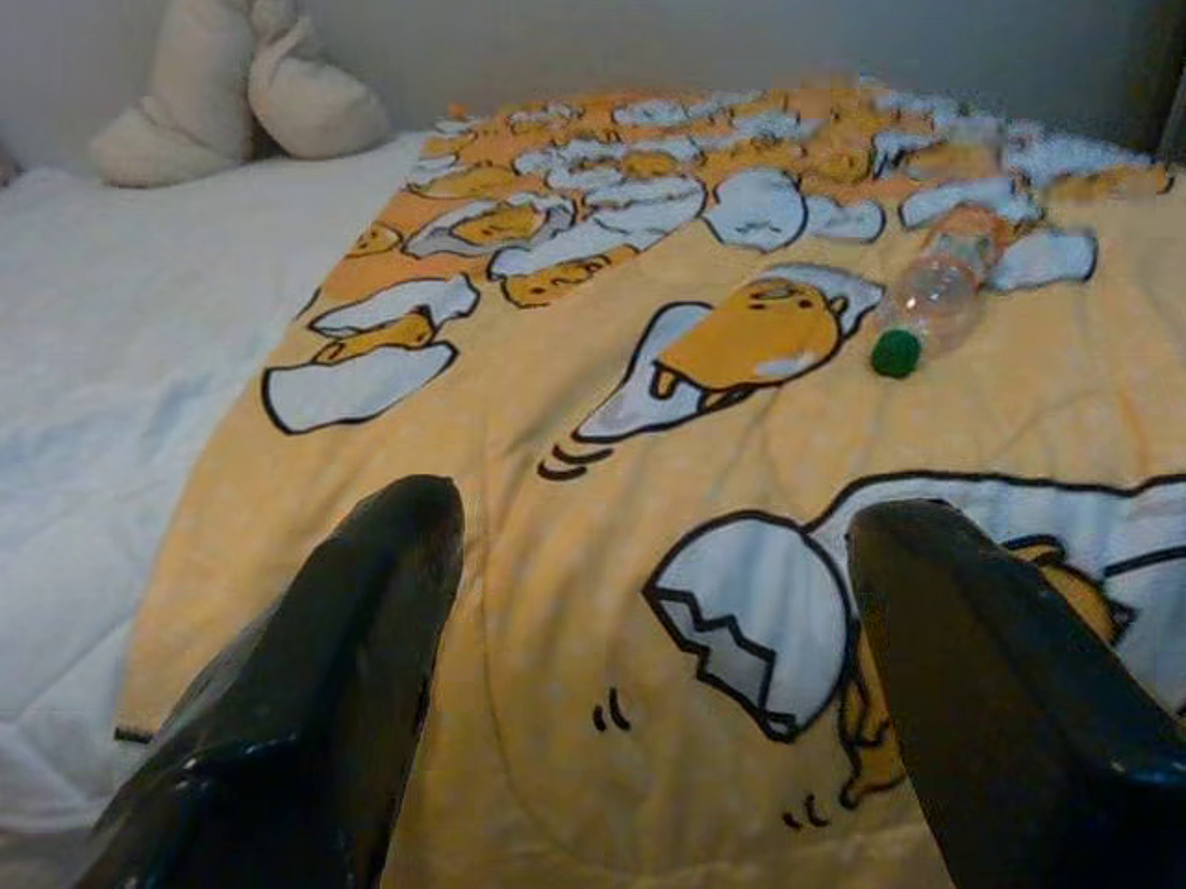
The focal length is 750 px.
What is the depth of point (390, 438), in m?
0.461
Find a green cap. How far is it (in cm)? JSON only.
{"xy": [895, 352], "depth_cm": 47.2}
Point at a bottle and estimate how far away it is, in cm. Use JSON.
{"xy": [929, 313], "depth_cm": 51.5}
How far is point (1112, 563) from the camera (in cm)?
38.2
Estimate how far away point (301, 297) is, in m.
0.710
